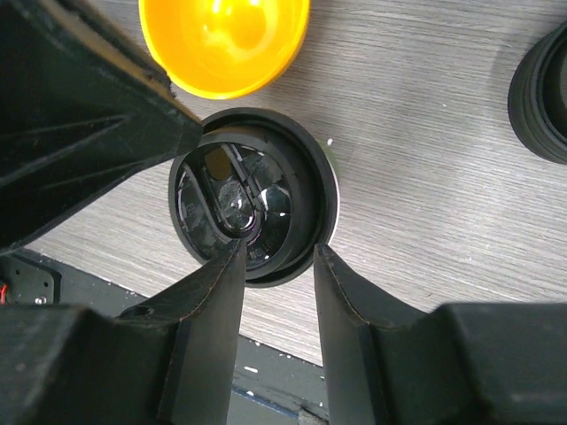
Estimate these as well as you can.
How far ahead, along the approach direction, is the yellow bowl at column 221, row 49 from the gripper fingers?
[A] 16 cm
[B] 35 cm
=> A
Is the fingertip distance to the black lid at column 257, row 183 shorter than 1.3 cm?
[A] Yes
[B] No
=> B
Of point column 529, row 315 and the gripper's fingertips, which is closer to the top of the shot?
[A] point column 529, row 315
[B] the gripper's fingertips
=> B
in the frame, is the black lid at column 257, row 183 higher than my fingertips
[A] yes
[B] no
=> A
